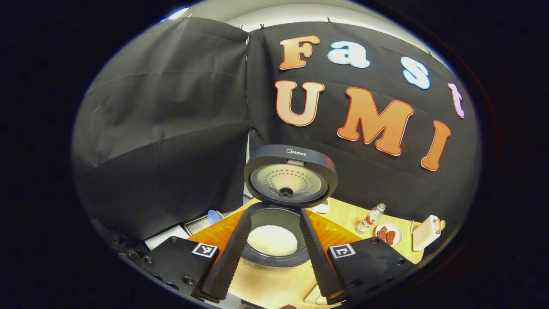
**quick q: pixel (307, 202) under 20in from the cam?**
yes

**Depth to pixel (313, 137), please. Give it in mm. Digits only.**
773

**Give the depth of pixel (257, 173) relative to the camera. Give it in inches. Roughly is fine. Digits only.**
14

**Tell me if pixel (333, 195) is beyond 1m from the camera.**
no

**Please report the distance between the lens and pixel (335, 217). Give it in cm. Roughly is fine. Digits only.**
57

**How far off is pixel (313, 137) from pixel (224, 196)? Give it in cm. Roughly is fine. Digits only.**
95

